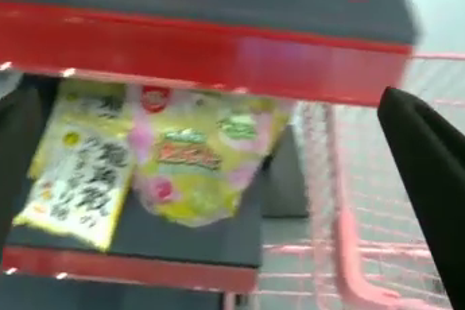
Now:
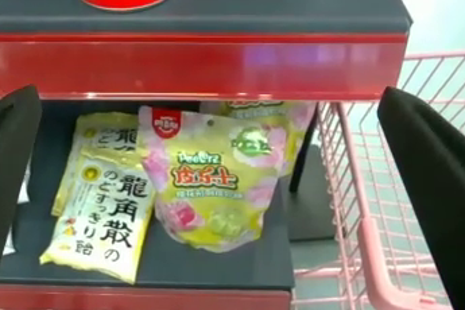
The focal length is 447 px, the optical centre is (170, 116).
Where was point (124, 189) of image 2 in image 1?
[104, 157]
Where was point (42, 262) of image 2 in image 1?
[15, 223]
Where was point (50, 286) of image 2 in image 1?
[18, 247]
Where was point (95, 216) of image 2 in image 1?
[72, 182]
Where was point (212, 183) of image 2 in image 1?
[193, 162]
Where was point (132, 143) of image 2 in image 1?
[116, 112]
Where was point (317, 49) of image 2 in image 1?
[321, 51]
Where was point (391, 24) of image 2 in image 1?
[396, 36]
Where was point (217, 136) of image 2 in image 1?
[204, 116]
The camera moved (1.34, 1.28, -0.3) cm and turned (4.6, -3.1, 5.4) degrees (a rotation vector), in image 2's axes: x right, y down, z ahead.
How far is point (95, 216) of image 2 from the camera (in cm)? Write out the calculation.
In image 1: (72, 182)
Lens distortion: small
Without the rotation = (72, 182) rotated by (-4.6, 3.1, -5.4) degrees = (104, 226)
Shift in y = 226 - 216 = 10 px
Pixels from centre = 226 - 116 = 110 px
Depth = (focal length × move down - pixels from centre × move ahead) / shift = (447 × 1.28 - 110 × (-0.3)) / 10 = (572.16 - (-33)) / 10 = 605.16 / 10 = 60.5 cm
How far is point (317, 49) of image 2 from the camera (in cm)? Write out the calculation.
In image 1: (321, 51)
Lens distortion: small
Without the rotation = (321, 51) rotated by (-4.6, 3.1, -5.4) degrees = (342, 71)
Shift in x = 342 - 317 = 25 px
Pixels from centre = 342 - 170 = 172 px
Depth = (focal length × move right - pixels from centre × move ahead) / shift = (447 × 1.34 - 172 × (-0.3)) / 25 = (598.98 - (-51.6)) / 25 = 650.58 / 25 = 26.0 cm
